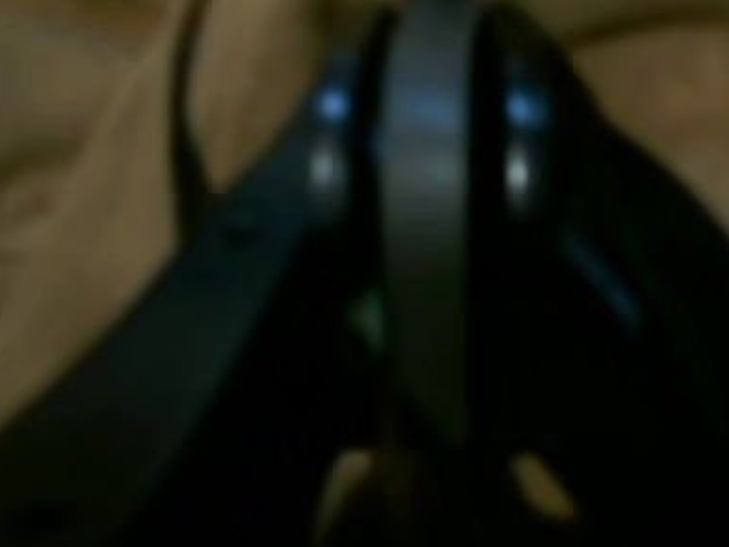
In this picture, how far from the camera is the spot at column 645, row 241?
Answer:
3.1 inches
Quick one: depth of the spot at column 570, row 15?
Answer:
4.1 inches
Tell me if the spot at column 179, row 437 is nearer to the camera than 5 inches.
Answer:
Yes
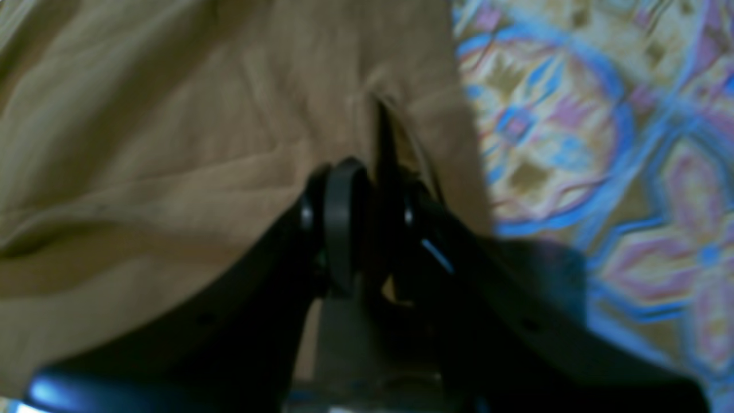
In this picture, how far from the camera is the spot at column 74, row 267?
Answer:
5.3 inches
Quick one: depth of the spot at column 609, row 131?
Answer:
5.1 inches
Tell me if the spot at column 491, row 280 is nearer to the camera than 5 inches.
Answer:
Yes
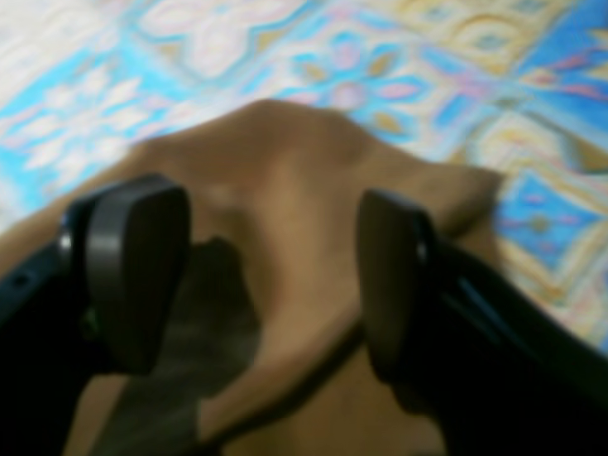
In this picture, how far from the camera is the spot at column 406, row 424?
Answer:
5.2 inches
Quick one: depth of the spot at column 265, row 143?
Answer:
6.4 inches
Tell me if the spot at column 456, row 112 is nearer to the camera than 3 inches.
Answer:
No
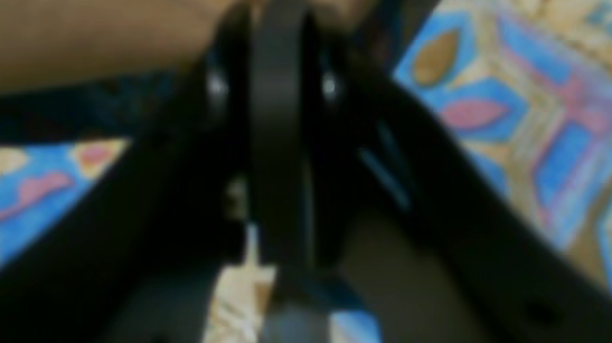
In this picture, how far from the camera is the spot at column 0, row 132?
Answer:
6.0 inches
Quick one: depth of the spot at column 282, row 311?
Answer:
5.7 inches
Tell me if the spot at column 577, row 115 is nearer to the camera than 3 inches.
Answer:
No
